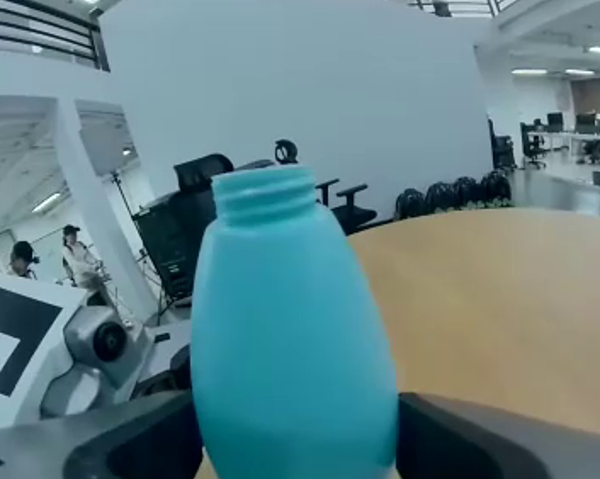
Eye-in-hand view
Question: Is the gap between the camera and the point at (342, 199) smaller than 2m? Reply YES or NO.
Answer: NO

Question: Is the gap between the camera and the point at (475, 299) smaller than 0.6m? Reply YES or NO.
Answer: YES

Question: Is the gap between the camera and the point at (352, 199) smaller than 0.8m? Reply YES or NO.
Answer: NO

Question: Is the gap between the camera and the point at (502, 265) smaller than 0.8m? Reply YES or NO.
Answer: YES

Question: Is the gap between the camera and the point at (512, 235) smaller than 0.3m? Reply YES or NO.
Answer: NO

